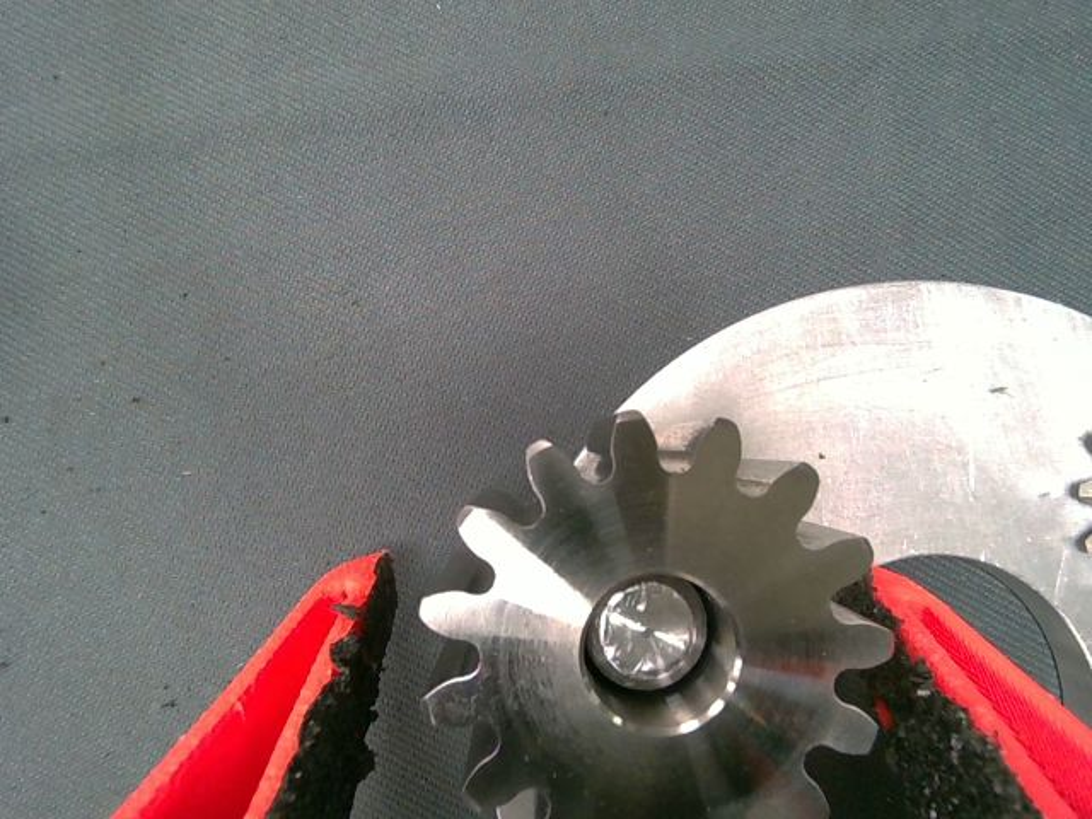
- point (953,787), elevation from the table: 46 mm
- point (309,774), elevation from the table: 43 mm
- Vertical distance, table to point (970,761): 46 mm
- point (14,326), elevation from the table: 0 mm
